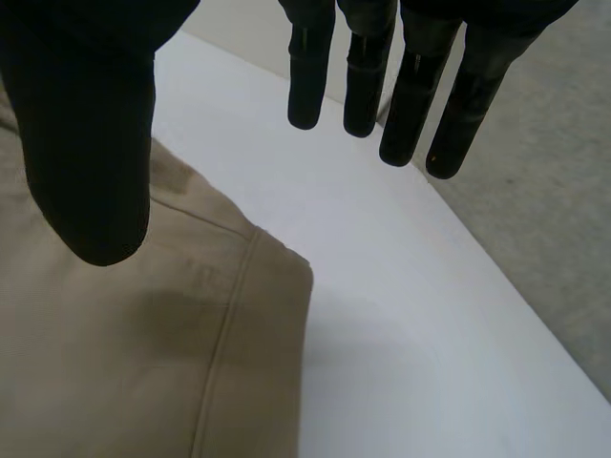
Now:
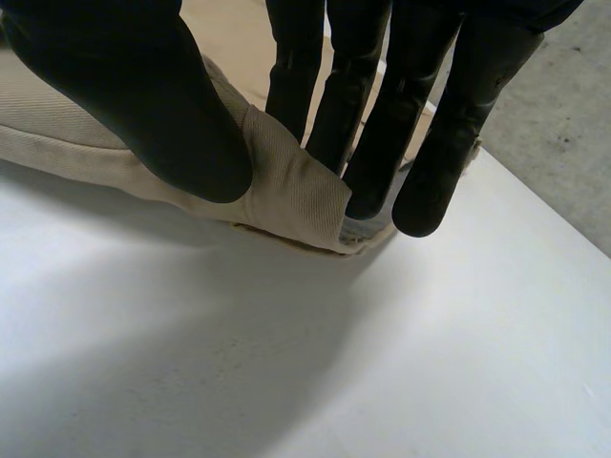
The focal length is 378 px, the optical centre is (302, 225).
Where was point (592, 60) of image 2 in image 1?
out of view
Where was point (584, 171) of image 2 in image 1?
out of view
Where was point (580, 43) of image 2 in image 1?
out of view
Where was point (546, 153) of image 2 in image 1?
out of view
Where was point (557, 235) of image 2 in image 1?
out of view
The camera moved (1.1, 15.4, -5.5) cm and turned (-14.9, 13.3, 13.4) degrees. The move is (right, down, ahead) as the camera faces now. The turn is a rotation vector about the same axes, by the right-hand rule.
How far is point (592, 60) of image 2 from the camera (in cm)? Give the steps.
Same point in image 1: out of view, so can't triangulate
Depth by eye ≈ 48.5 cm
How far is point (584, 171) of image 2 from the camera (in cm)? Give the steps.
Same point in image 1: out of view, so can't triangulate
Depth by eye ≈ 50.8 cm
